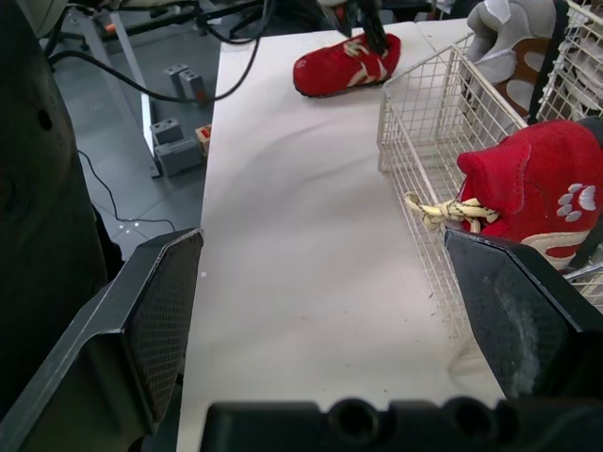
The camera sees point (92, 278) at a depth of 25.8 cm.
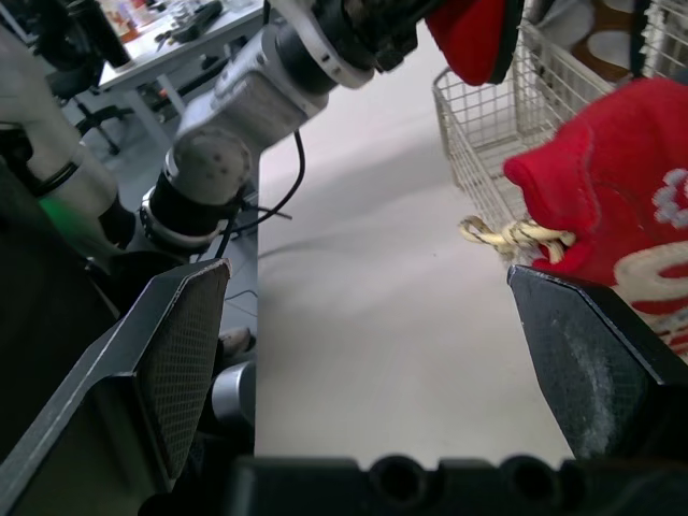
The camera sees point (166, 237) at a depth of 33.4 cm.
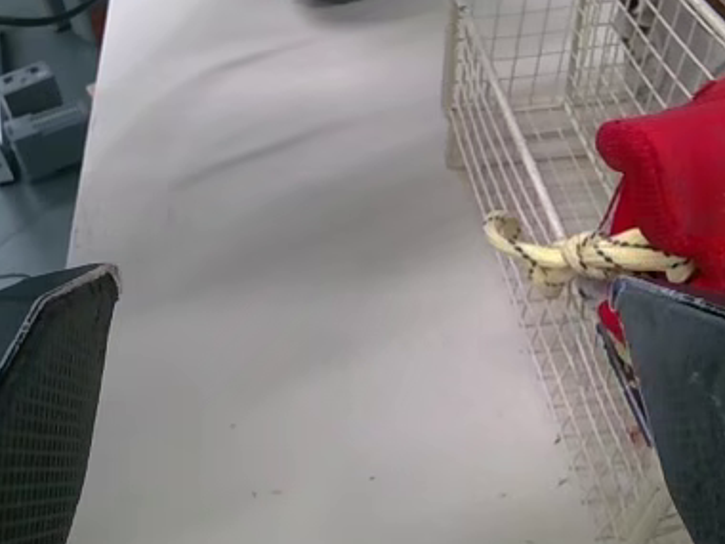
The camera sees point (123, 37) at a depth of 51.2 cm.
